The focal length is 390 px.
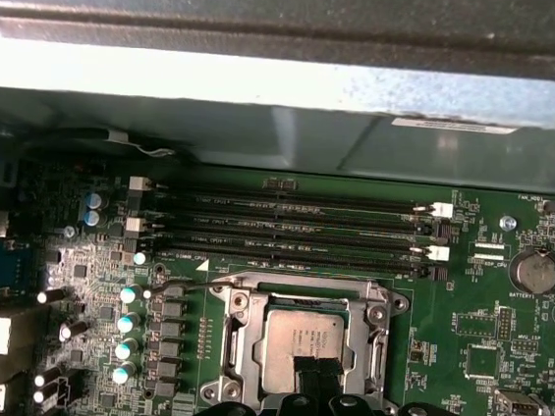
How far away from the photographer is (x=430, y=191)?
0.647 ft

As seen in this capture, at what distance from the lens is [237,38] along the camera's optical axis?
0.055 meters

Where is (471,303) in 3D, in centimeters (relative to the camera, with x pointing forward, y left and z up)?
(19.6, -10.0, -4.9)

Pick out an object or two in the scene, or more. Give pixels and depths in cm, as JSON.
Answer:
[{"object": "small flat silver-grey cpu", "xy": [301, 336], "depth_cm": 19.2}, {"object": "thin silvery cpu cover", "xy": [236, 336], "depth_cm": 19.7}]

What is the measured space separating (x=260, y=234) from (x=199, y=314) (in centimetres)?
5.3

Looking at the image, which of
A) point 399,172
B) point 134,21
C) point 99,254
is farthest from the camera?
point 99,254

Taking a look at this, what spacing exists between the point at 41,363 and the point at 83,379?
0.079ft

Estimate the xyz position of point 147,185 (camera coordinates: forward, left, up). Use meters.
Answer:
(0.193, 0.064, 0.011)

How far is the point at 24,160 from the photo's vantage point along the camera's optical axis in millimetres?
208

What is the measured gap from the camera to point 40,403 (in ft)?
0.663

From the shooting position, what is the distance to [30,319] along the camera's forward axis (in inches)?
7.67

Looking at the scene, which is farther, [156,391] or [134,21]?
[156,391]

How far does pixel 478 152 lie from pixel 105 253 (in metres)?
0.182

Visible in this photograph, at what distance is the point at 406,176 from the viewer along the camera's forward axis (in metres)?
0.191

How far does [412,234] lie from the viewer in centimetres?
19.5

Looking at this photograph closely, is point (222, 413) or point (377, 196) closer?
point (222, 413)

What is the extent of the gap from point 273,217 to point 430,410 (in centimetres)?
12.0

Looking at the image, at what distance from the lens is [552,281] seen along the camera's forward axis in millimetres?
188
